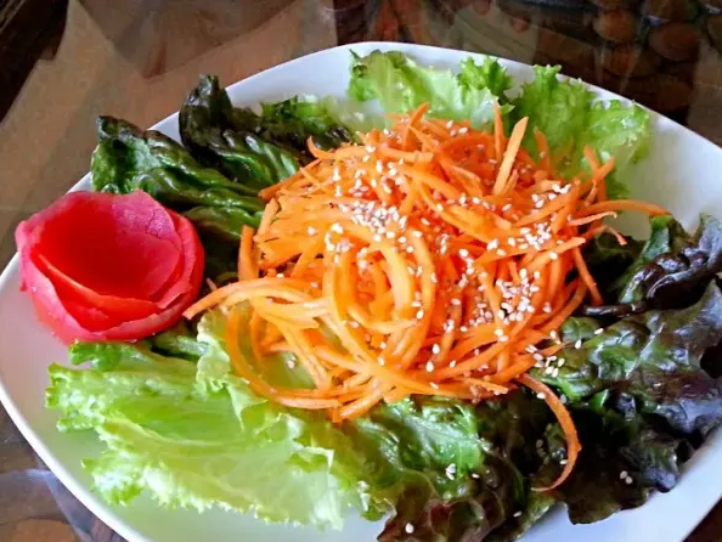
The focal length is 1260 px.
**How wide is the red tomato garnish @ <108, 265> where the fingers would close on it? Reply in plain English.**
Best guess: 5.6 cm.

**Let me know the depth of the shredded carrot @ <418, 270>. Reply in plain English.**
Roughly 37.4 cm from the viewpoint.

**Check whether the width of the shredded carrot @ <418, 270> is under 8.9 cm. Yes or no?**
no

